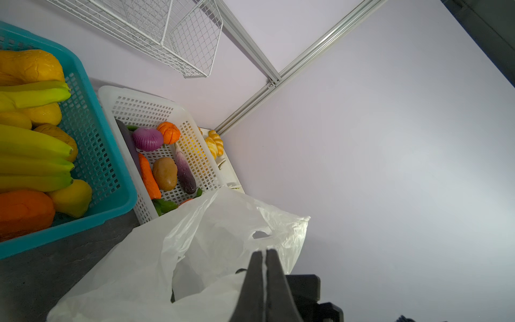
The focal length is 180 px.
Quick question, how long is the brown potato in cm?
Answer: Approximately 8.6 centimetres
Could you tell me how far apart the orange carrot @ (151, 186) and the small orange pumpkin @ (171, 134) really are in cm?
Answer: Approximately 17.6 centimetres
